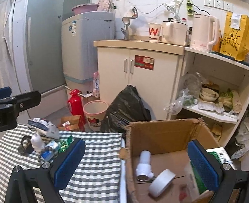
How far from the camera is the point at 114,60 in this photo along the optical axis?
35.91 inches

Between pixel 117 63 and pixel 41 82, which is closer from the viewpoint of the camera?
pixel 117 63

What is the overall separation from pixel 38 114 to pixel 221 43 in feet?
6.291

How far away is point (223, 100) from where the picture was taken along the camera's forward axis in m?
0.660

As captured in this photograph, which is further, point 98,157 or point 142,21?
point 142,21

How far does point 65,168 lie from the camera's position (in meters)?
0.073

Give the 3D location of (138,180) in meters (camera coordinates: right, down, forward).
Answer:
(0.035, 0.228, 0.304)

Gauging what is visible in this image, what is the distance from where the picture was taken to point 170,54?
631mm

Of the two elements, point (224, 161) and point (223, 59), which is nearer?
point (224, 161)

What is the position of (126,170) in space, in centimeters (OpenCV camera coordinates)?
(0.1, 13.6, 21.7)

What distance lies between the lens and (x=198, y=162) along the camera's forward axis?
0.259 feet

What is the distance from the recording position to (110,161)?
319 millimetres

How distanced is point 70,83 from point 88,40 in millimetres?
552

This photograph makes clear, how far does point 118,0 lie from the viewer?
1081 millimetres

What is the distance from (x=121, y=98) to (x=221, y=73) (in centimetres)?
84.9

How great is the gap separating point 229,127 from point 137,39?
1.166 m

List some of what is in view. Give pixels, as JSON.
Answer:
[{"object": "falling green box", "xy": [197, 181]}]

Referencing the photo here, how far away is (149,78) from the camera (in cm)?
78.6
